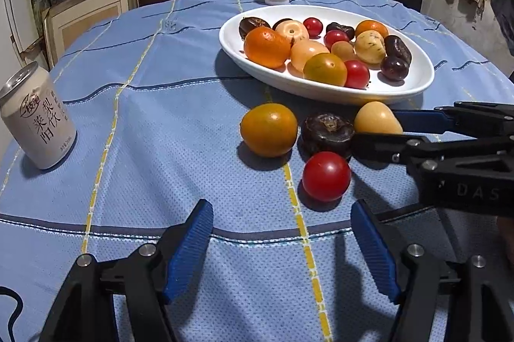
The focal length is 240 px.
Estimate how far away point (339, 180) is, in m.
0.135
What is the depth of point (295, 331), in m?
0.093
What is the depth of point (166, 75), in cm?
23.8
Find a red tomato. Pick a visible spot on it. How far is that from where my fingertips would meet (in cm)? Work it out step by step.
Where the fingertips would meet: pixel (280, 205), depth ≈ 13.1 cm
Red tomato: pixel (326, 176), depth ≈ 13.5 cm
Forward = object depth - fingertip depth = 13.5 - 13.1 = 0.4 cm
Right of the fingertips ≈ 2.6 cm
Down from the fingertips ≈ -1.6 cm
Straight-line distance = sqrt(forward^2 + right^2 + down^2) = sqrt(0.4^2 + 2.6^2 + (-1.6)^2) = 3.1 cm
